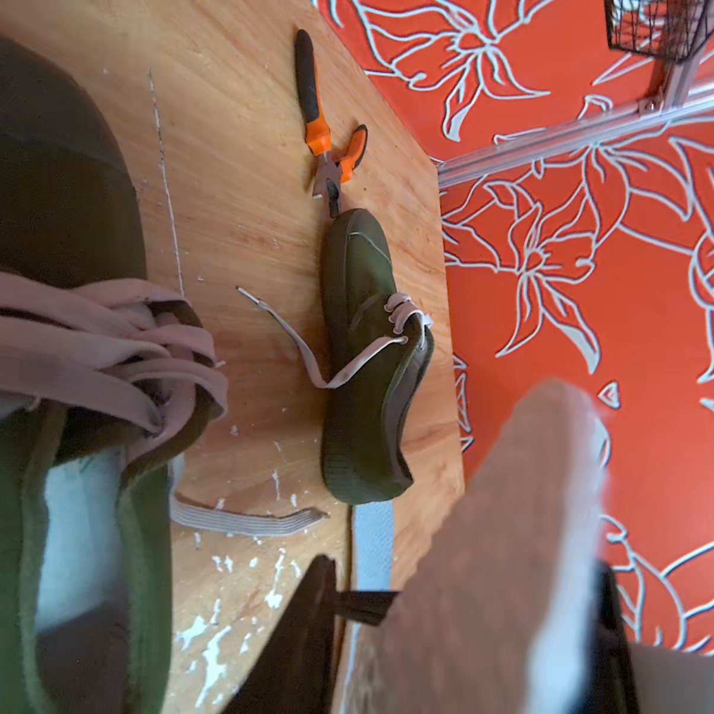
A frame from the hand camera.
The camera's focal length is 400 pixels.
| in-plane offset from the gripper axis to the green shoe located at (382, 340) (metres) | 0.003 left and 0.048 down |
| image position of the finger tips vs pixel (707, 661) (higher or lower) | higher |
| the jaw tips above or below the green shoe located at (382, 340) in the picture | below |
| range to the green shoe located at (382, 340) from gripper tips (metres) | 0.221 |
